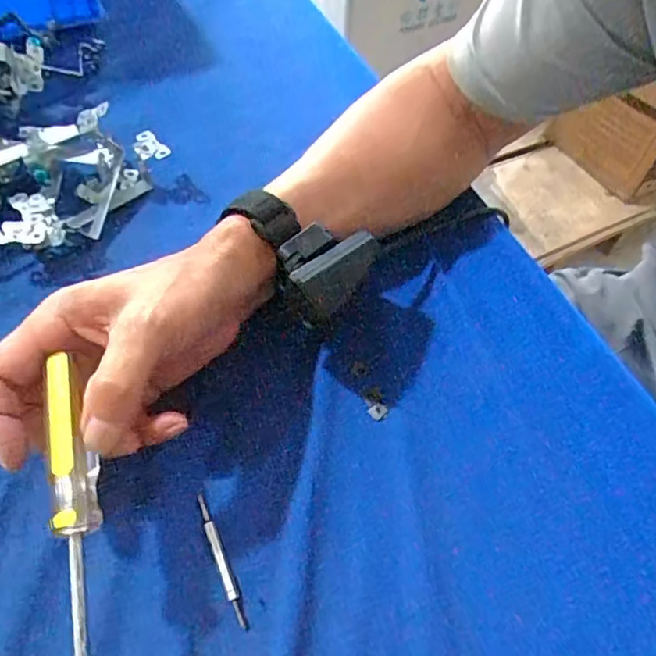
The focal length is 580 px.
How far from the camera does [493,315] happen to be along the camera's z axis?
430 millimetres

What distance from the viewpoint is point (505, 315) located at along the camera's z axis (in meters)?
0.434

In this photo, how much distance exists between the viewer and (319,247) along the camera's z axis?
32.7 cm

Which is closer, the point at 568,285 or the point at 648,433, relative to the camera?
the point at 648,433

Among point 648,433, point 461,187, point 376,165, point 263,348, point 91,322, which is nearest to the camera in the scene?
point 91,322

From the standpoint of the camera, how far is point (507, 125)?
0.389 m

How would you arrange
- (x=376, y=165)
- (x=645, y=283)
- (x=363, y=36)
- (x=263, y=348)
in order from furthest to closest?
1. (x=363, y=36)
2. (x=645, y=283)
3. (x=376, y=165)
4. (x=263, y=348)

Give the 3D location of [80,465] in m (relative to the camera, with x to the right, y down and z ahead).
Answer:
(-0.109, 0.060, 0.253)

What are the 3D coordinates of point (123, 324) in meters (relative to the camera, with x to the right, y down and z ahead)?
(-0.094, -0.002, 0.266)

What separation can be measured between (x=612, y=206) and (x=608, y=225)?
0.199 feet

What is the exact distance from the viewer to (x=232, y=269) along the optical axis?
31.2cm

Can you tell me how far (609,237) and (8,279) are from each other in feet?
4.186

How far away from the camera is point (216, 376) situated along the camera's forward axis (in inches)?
13.02

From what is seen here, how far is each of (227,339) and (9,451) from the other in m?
0.123

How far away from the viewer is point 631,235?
131.3cm

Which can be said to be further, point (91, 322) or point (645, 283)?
point (645, 283)

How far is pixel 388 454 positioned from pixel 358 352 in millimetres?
68

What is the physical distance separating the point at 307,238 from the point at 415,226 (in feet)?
0.368

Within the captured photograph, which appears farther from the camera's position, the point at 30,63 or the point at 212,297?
the point at 30,63

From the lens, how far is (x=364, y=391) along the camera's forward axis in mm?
355

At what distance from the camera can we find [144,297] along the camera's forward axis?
0.908 ft

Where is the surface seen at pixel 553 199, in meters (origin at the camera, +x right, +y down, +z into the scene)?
(0.523, -0.298, 1.336)

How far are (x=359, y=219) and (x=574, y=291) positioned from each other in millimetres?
282
